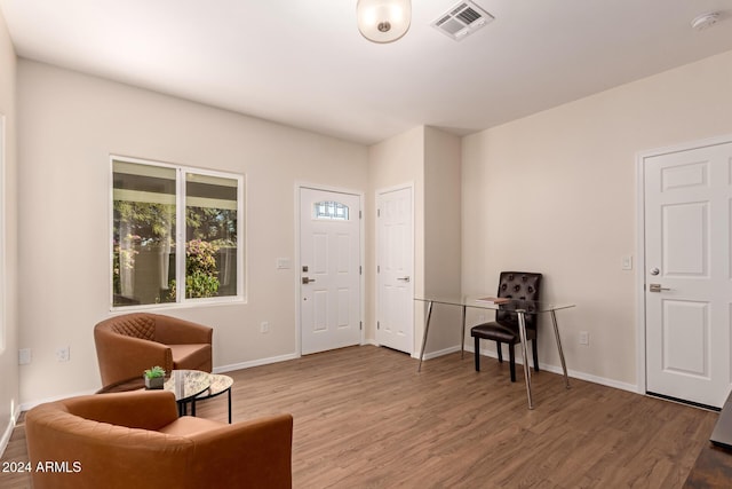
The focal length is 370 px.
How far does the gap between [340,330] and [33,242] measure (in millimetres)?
3210

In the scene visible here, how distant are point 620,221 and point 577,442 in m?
2.04

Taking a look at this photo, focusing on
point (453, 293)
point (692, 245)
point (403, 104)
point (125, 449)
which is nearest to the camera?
point (125, 449)

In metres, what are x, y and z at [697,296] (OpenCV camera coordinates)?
(2.66, 0.41, 2.96)

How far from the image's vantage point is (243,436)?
1.32 m

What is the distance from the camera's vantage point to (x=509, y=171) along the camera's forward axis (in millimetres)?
4316

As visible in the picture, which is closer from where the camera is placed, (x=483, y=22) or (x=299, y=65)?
(x=483, y=22)

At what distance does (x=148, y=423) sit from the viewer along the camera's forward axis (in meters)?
1.70

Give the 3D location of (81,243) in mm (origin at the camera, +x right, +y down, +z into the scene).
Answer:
(-2440, -10, 3172)

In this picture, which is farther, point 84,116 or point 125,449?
point 84,116

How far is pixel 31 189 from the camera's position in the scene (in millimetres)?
2969

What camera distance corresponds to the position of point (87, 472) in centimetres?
117

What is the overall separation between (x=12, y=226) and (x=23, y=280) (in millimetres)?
485

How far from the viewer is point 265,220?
4.24m

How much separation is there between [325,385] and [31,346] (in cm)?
241

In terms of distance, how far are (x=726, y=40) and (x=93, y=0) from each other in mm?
4334

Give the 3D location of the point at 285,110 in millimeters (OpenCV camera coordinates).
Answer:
(-867, -1439, 3973)

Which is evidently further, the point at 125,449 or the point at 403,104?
the point at 403,104

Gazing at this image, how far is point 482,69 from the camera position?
3.10 m

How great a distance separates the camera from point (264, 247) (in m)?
4.23

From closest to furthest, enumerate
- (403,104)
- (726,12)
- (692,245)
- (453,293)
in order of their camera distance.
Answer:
(726,12)
(692,245)
(403,104)
(453,293)

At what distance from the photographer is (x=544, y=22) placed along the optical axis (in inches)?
97.3

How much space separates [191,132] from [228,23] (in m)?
1.57
